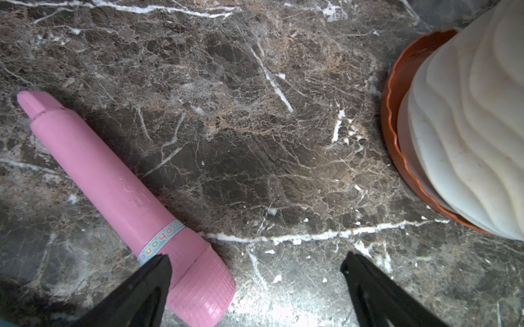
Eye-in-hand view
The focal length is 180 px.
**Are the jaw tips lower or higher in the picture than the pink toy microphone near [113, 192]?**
The jaw tips are lower in the picture.

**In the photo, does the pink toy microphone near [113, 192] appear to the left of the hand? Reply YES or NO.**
YES

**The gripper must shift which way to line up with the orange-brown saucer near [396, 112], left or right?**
Right, no doubt.

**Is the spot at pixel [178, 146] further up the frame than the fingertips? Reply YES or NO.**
YES.

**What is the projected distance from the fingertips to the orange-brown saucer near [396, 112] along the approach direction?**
Approximately 14.7cm.

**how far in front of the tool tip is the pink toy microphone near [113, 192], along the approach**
Around 4.9cm forward.

